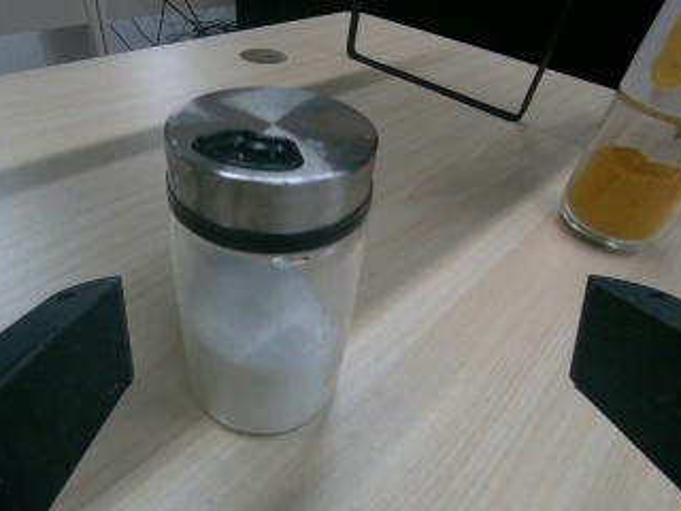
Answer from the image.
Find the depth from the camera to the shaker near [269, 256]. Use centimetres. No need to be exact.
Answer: About 13 centimetres.
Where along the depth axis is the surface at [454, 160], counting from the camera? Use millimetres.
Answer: That's 380 millimetres.
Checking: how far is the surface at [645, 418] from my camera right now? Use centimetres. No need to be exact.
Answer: Depth: 8 centimetres.
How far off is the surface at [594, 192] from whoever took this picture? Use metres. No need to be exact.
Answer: Roughly 0.30 metres.
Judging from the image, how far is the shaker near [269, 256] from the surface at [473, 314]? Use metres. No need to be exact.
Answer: Looks like 0.16 metres.
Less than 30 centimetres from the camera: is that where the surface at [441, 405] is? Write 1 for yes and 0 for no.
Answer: 1
